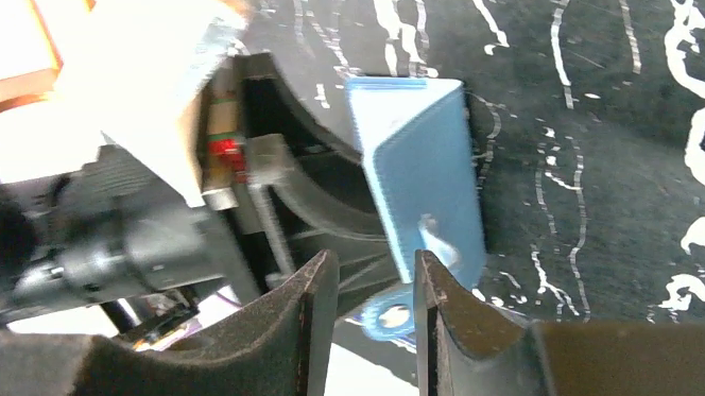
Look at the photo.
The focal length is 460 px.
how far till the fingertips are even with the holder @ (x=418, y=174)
2.0 inches

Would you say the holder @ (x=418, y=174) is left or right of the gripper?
right

